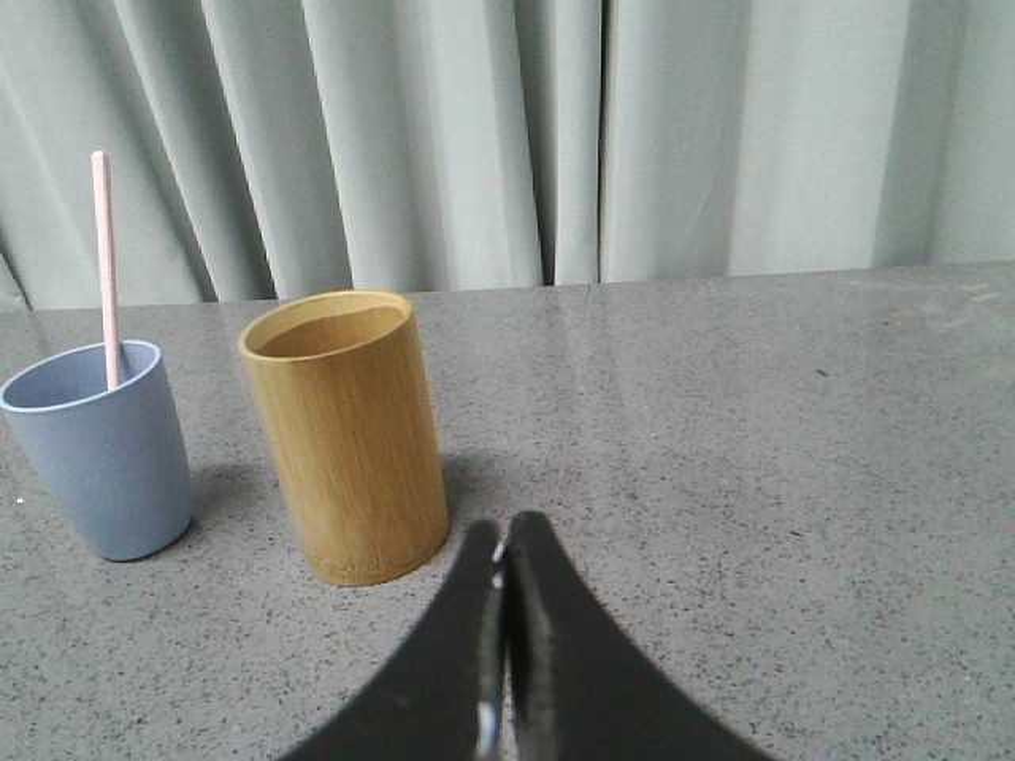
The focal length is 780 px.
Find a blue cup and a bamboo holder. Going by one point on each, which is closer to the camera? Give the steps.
Blue cup: at (107, 452), depth ≈ 39.2 cm
Bamboo holder: at (333, 360), depth ≈ 33.4 cm
Comparison: 33.4 < 39.2
Closer to the camera: bamboo holder
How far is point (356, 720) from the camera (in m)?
0.066
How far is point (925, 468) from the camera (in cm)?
42.3
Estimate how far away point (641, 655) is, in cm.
7.6
